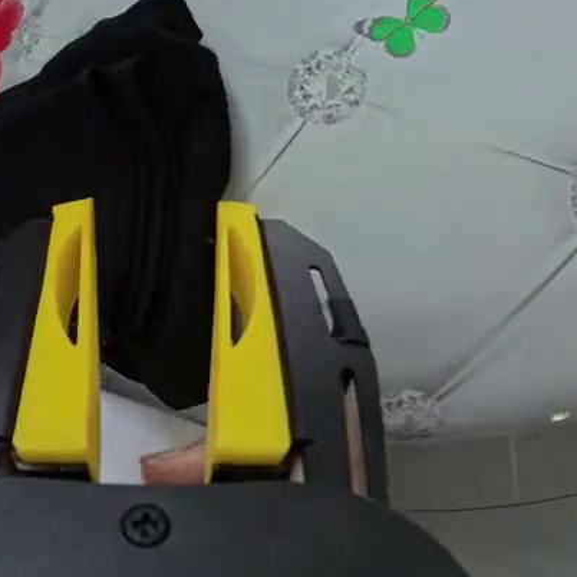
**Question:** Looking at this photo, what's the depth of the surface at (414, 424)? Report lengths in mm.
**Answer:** about 184mm

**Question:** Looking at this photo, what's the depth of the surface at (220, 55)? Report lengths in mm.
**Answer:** about 182mm

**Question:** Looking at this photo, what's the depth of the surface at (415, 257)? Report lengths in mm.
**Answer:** about 166mm

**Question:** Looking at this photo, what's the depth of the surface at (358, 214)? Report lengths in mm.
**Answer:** about 171mm

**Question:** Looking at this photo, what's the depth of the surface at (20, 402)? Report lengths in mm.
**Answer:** about 59mm

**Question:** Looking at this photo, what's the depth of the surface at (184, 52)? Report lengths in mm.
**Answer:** about 164mm

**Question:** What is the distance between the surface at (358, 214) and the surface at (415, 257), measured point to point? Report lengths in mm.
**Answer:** about 29mm

